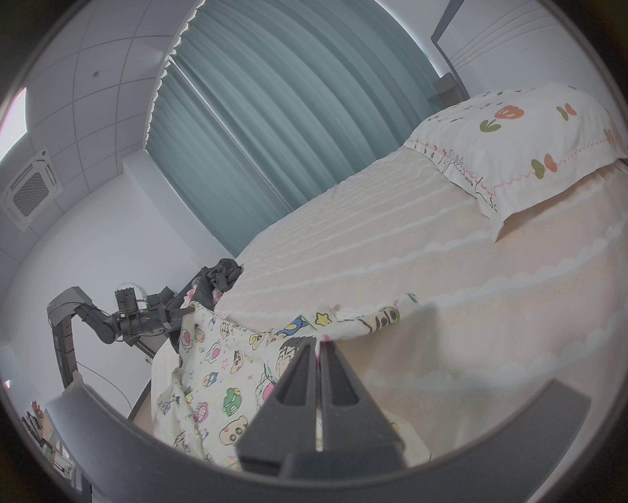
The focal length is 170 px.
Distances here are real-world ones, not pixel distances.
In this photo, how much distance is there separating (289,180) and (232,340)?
1.50 meters

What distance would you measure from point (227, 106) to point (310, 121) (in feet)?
2.84

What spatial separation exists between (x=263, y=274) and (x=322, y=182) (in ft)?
3.73

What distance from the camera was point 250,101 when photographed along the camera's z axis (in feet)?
3.68

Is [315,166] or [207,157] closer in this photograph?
[315,166]

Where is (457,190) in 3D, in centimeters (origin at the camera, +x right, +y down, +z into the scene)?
(24.9, -10.7, 22.8)

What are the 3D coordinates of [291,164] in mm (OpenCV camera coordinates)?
(-194, -782, 1414)

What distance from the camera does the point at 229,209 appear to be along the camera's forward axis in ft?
6.68

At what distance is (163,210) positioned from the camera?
2.08m

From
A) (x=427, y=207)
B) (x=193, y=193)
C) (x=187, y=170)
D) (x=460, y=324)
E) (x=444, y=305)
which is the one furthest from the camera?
(x=193, y=193)

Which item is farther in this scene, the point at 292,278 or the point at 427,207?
the point at 292,278

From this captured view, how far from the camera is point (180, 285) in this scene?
216.6 centimetres

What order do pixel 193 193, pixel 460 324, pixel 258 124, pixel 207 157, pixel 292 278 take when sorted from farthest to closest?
pixel 193 193, pixel 207 157, pixel 258 124, pixel 292 278, pixel 460 324

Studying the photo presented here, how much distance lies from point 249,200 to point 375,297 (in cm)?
194.4

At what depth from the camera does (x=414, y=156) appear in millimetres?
504

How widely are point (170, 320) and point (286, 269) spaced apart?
340 millimetres

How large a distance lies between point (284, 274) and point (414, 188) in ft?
1.27

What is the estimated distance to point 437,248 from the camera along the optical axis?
0.606 ft

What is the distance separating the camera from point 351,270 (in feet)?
0.90

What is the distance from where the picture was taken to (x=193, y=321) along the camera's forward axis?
15.31 inches

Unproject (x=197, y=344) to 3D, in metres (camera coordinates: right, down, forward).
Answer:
(-0.311, 0.249, 0.365)

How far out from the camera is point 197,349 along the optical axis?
0.35m

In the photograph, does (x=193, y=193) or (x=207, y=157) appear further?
(x=193, y=193)
